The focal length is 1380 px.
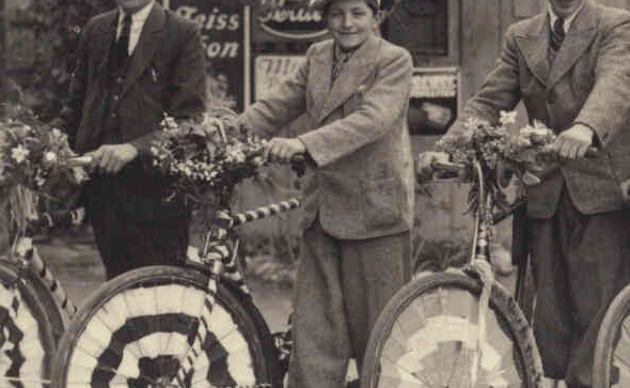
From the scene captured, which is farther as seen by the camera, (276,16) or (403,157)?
(276,16)

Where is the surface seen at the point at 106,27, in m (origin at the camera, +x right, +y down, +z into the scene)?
(-0.80, -0.64, 5.32)

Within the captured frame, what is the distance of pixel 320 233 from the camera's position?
513 cm

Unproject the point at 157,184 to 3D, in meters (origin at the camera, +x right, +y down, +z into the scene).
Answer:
(-0.59, -0.04, 5.22)

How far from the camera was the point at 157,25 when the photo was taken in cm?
523

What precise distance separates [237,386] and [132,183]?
2.90 ft

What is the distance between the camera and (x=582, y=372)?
498 cm

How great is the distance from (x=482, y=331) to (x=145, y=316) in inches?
45.2

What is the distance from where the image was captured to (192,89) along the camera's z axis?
520 centimetres

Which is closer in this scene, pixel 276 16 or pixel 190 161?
pixel 190 161

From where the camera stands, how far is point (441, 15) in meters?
9.97

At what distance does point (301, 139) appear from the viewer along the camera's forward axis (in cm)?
479

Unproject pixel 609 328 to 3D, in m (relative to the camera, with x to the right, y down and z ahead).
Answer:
(0.94, 0.43, 4.39)

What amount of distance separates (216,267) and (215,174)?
1.15 ft

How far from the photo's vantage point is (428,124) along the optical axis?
9.43 metres

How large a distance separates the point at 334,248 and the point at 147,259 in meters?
0.72

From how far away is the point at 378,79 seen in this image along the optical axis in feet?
16.5

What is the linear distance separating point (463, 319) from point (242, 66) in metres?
5.70

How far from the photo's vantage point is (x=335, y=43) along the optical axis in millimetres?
5179

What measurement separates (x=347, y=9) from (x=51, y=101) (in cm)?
545
